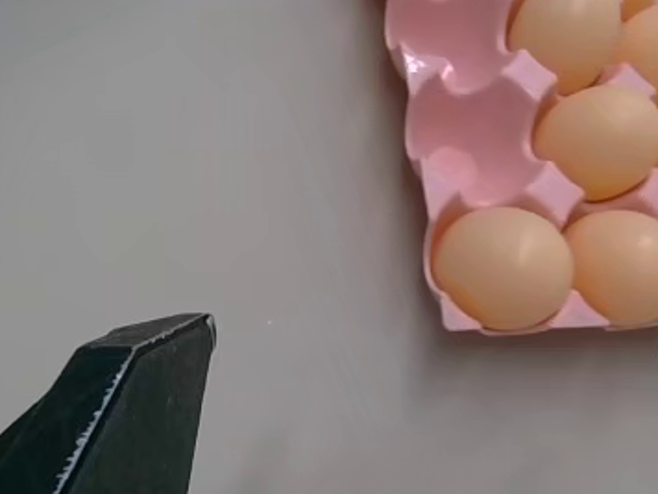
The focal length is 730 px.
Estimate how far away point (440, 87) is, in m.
0.244
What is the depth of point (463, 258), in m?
0.215
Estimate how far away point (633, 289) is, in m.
0.225
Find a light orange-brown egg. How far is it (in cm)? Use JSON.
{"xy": [629, 259], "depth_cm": 22.6}
